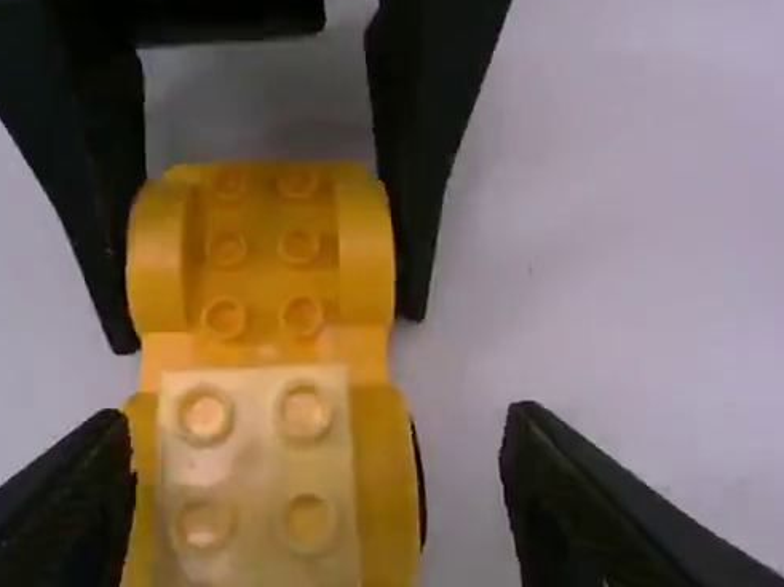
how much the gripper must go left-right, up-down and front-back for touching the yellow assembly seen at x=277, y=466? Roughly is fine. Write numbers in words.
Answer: left seven millimetres, then down eleven millimetres, then forward five millimetres
